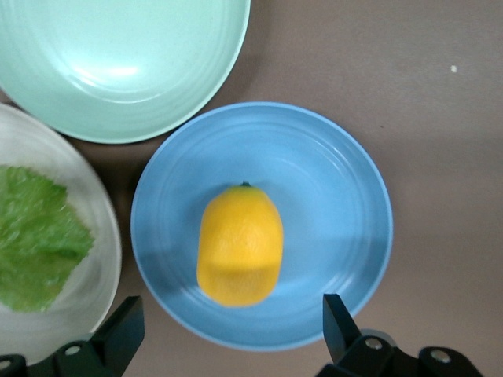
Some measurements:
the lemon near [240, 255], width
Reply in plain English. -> The lemon near [240, 255] measures 5.5 centimeters across.
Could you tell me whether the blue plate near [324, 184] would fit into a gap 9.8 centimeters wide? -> No
